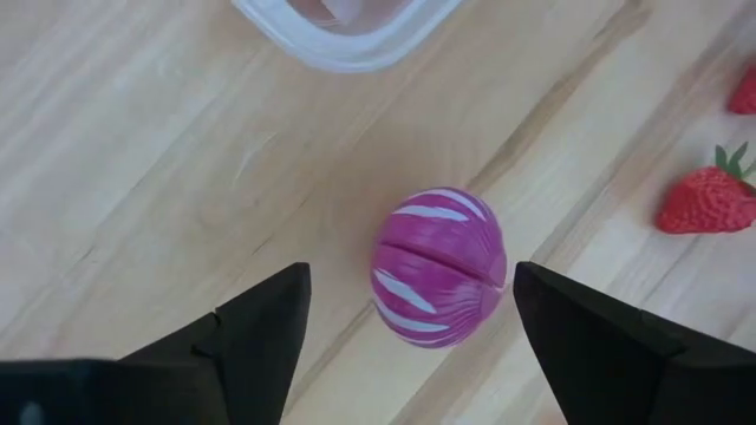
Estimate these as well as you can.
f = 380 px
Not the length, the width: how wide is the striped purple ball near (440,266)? 4.3 centimetres, roughly.
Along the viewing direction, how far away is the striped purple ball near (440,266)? Looks like 11.2 centimetres.
